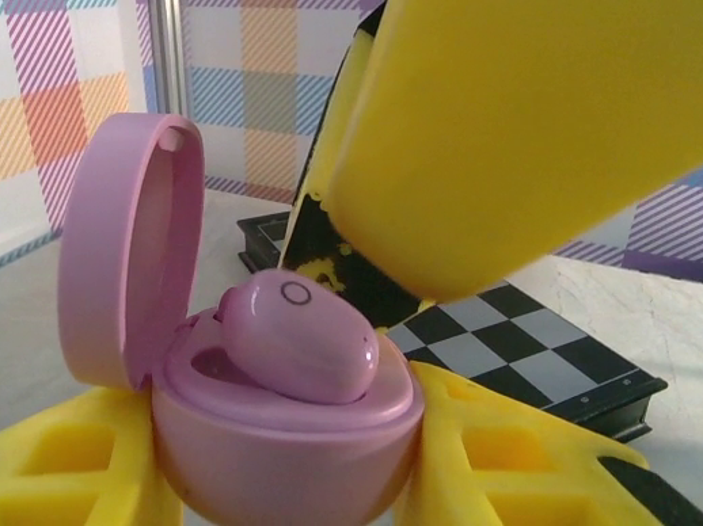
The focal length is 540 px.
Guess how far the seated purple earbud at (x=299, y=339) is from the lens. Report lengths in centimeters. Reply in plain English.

The estimated depth of the seated purple earbud at (x=299, y=339) from the camera is 6.6 centimeters.

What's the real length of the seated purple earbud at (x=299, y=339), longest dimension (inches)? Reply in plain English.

The physical length of the seated purple earbud at (x=299, y=339) comes to roughly 0.9 inches.

